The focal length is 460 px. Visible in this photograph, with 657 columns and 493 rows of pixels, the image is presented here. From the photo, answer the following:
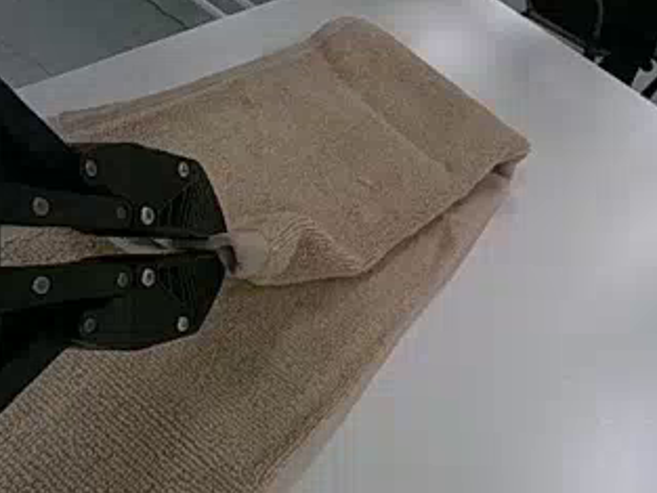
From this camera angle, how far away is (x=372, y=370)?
227 mm

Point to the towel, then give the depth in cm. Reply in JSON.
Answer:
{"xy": [349, 141], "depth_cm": 31.4}

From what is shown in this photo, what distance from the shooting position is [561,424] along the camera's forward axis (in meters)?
0.237

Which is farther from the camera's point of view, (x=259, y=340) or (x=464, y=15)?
(x=464, y=15)

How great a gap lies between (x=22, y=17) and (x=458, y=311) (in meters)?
1.743

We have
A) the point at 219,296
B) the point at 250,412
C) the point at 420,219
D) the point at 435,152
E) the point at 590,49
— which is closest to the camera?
the point at 250,412

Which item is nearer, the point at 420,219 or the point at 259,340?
the point at 259,340

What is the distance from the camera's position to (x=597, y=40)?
1621mm

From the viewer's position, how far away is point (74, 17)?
60.92 inches

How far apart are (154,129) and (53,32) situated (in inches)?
60.52

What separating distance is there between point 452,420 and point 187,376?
0.128 metres

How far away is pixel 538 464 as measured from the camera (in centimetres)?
22.1

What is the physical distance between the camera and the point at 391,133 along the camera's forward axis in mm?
330

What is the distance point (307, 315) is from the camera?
9.01 inches

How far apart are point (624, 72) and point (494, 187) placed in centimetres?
172.4

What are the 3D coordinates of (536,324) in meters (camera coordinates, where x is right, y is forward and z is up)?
(0.131, 0.274, -0.049)

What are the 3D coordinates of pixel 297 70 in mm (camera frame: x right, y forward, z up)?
(-23, 350, 134)

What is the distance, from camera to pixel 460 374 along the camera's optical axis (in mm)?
240
